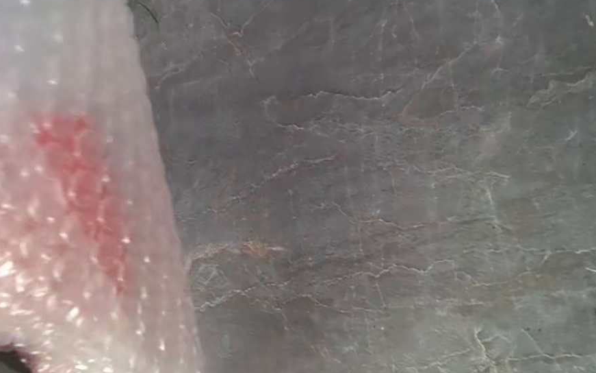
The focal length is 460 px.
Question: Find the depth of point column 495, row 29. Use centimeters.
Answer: 25.9

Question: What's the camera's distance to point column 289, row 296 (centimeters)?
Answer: 30.6

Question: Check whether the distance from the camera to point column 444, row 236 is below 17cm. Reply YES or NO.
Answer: NO.

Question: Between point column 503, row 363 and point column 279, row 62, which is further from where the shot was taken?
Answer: point column 279, row 62

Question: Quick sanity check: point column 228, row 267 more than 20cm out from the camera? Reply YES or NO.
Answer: YES.

